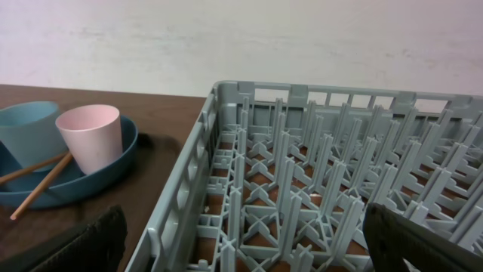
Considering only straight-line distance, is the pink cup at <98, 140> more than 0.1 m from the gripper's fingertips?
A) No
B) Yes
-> B
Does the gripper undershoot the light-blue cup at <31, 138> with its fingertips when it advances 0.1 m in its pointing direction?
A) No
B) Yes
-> B
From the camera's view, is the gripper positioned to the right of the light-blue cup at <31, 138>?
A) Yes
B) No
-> A
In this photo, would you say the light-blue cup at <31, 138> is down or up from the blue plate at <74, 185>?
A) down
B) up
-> B
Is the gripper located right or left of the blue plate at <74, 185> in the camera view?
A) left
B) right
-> B
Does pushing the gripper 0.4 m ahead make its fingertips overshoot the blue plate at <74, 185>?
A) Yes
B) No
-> A
